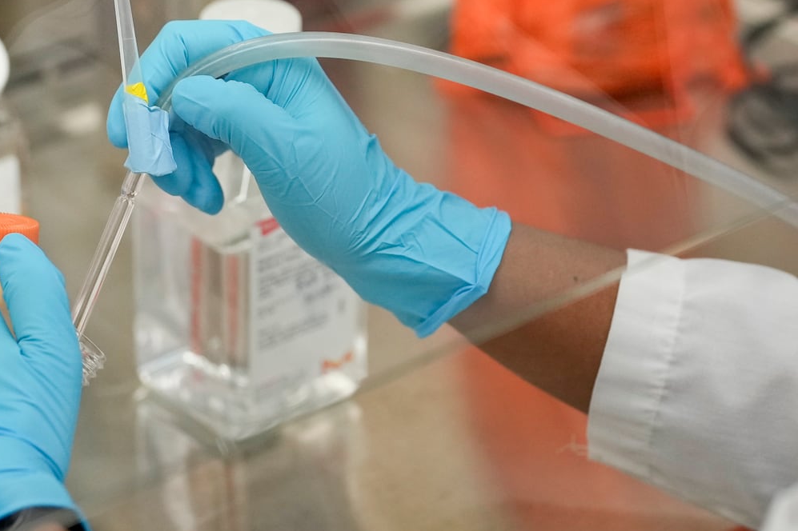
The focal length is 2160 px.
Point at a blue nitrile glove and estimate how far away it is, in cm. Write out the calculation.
Location: (321, 177)
Edge pixels: (148, 51), (482, 293)
Span in the image = sqrt((482 - 148)**2 + (293 - 51)**2) = 412 px
Physical span ~ 17.6 cm
Depth = focal length * physical span / span in the image = 2160 * 17.6 / 412 = 92.3 cm
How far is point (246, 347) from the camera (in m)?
0.99
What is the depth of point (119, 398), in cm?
103.7
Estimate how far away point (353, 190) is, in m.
0.92
